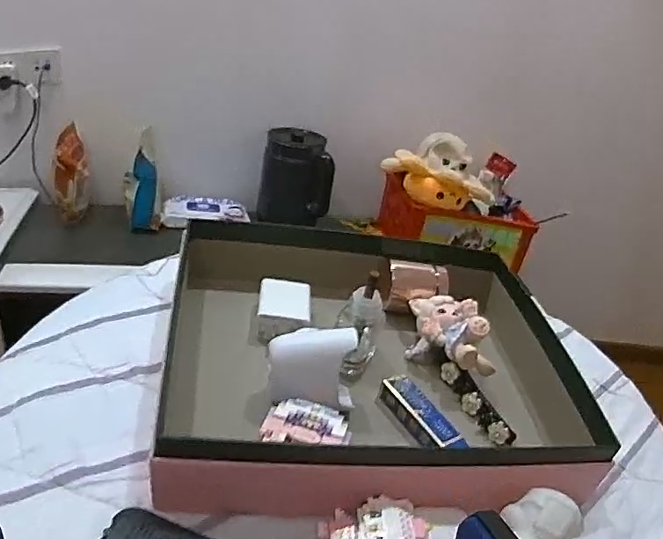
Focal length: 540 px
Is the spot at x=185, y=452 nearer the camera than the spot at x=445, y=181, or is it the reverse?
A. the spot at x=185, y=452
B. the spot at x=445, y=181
A. the spot at x=185, y=452

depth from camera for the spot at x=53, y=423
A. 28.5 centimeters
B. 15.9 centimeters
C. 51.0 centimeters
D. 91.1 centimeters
A. 28.5 centimeters

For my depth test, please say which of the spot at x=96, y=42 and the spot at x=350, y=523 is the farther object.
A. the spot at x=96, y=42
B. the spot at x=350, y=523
A. the spot at x=96, y=42

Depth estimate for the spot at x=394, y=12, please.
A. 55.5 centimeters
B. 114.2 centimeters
B. 114.2 centimeters

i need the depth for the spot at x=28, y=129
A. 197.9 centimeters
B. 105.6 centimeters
B. 105.6 centimeters

